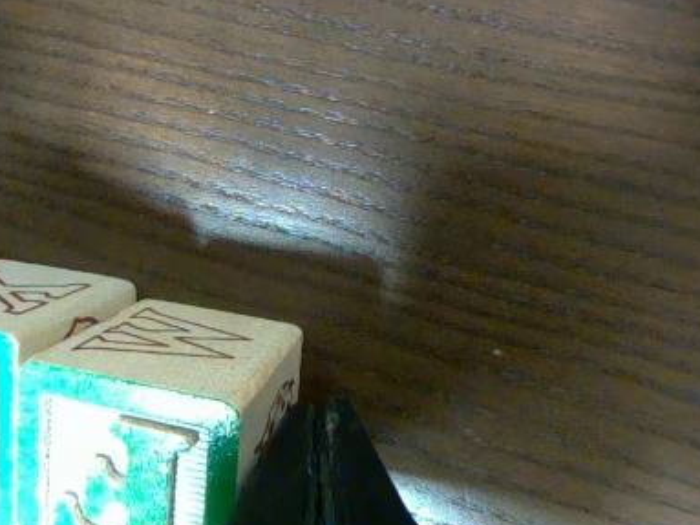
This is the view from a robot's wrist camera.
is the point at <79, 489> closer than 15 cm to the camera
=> Yes
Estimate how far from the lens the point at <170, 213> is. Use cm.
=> 9.6
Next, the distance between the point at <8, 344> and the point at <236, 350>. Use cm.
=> 2.9
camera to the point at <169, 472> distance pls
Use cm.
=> 7.1
